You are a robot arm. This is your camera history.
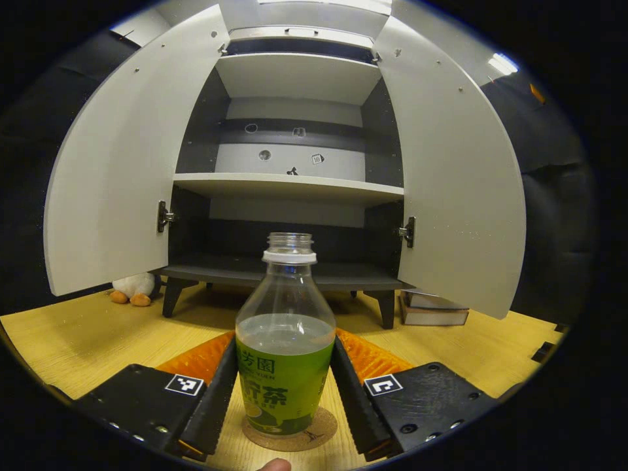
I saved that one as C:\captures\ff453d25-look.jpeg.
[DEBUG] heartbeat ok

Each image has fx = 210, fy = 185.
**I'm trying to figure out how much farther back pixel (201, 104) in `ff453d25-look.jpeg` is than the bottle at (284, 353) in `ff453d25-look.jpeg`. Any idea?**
Approx. 27.1 centimetres.

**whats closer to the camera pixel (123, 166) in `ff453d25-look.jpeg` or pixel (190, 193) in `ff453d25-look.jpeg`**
Pixel (123, 166) in `ff453d25-look.jpeg`.

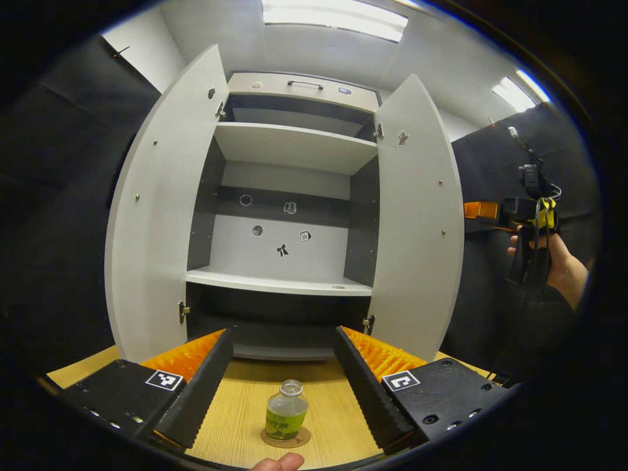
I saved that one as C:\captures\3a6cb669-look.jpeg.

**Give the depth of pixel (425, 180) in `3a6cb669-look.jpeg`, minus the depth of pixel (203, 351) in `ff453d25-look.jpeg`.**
25.1 centimetres.

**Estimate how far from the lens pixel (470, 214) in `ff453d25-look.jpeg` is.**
Approx. 21.7 centimetres.

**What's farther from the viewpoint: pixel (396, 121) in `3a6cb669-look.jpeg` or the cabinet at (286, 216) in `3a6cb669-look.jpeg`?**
The cabinet at (286, 216) in `3a6cb669-look.jpeg`.

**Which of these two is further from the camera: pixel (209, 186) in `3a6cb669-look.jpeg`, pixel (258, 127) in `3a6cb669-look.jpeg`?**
Pixel (209, 186) in `3a6cb669-look.jpeg`.

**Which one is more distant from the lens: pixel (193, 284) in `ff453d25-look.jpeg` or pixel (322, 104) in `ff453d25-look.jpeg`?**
Pixel (322, 104) in `ff453d25-look.jpeg`.

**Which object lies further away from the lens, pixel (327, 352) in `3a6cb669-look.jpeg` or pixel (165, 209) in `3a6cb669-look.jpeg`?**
Pixel (327, 352) in `3a6cb669-look.jpeg`.

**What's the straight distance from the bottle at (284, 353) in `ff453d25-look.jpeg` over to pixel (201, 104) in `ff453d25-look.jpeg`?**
Approx. 56.7 centimetres.

